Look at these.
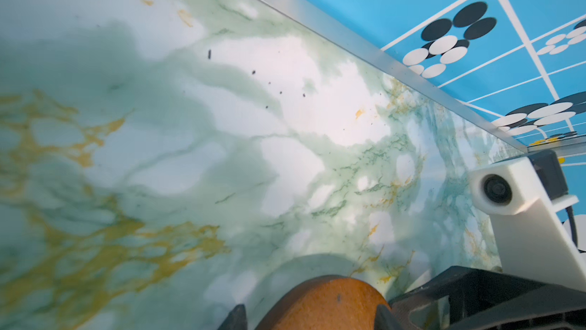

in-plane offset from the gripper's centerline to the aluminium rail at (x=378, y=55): 67 mm to the right, 85 mm up
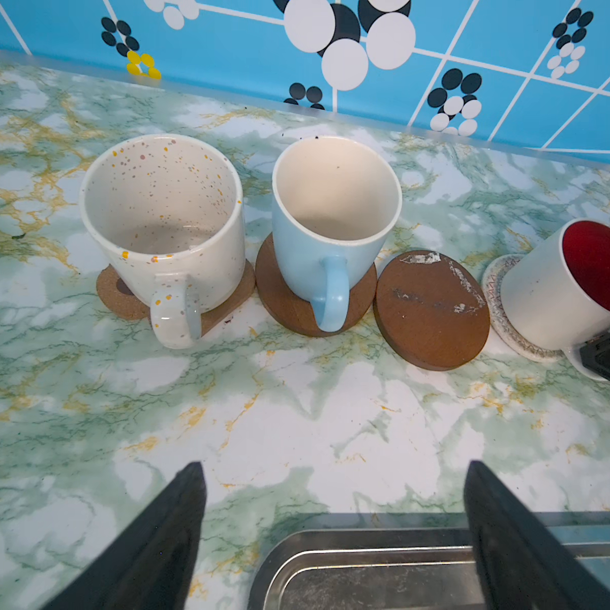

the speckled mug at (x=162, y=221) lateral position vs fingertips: 135 mm to the left
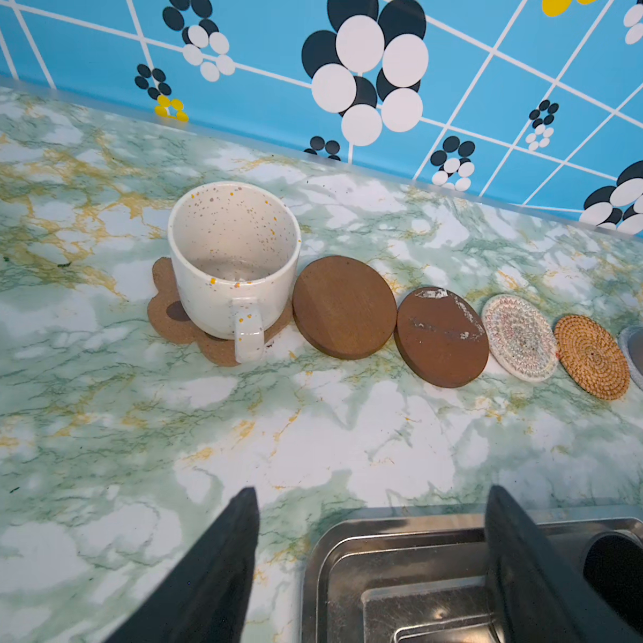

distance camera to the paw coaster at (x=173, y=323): 305 mm
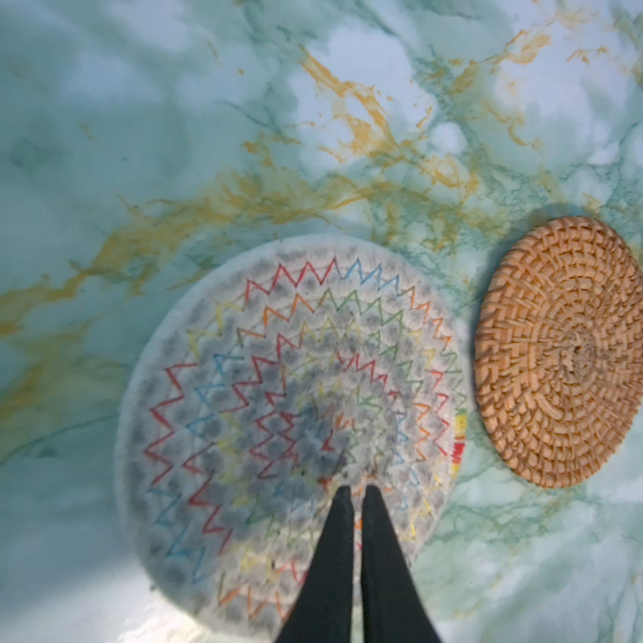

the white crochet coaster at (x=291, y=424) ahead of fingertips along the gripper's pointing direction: 14 mm
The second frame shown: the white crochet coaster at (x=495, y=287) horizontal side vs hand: right
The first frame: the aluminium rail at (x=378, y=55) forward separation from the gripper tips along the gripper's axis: 183 mm
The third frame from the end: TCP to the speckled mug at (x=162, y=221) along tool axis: 209 mm
